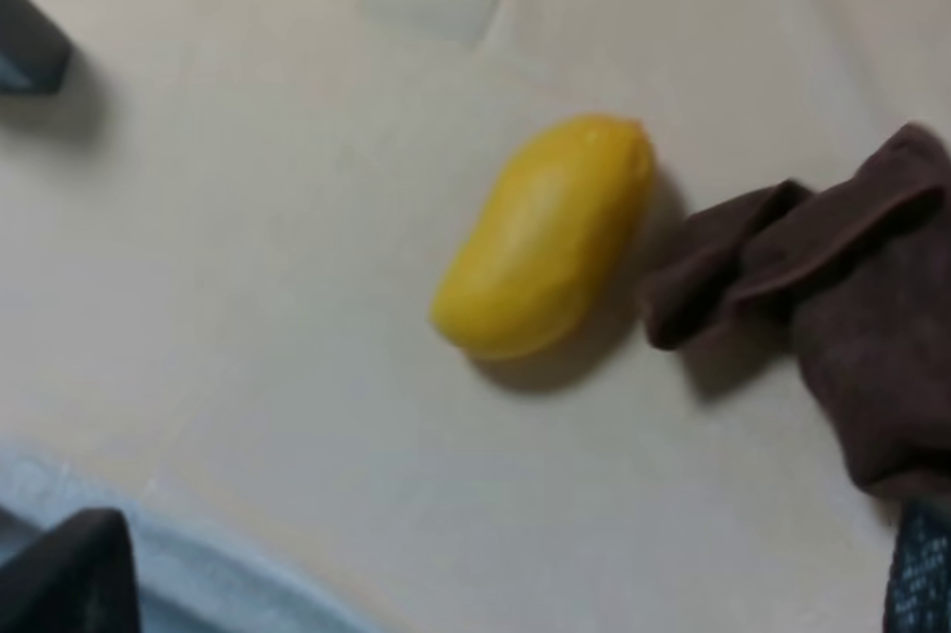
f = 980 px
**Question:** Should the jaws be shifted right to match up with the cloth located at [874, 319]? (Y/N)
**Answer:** Y

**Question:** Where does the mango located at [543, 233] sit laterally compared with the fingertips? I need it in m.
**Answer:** right by 0.031 m

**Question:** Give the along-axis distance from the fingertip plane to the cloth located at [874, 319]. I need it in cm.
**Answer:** approximately 22.8 cm

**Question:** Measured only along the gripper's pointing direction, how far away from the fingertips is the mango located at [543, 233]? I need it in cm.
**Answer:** approximately 27.6 cm

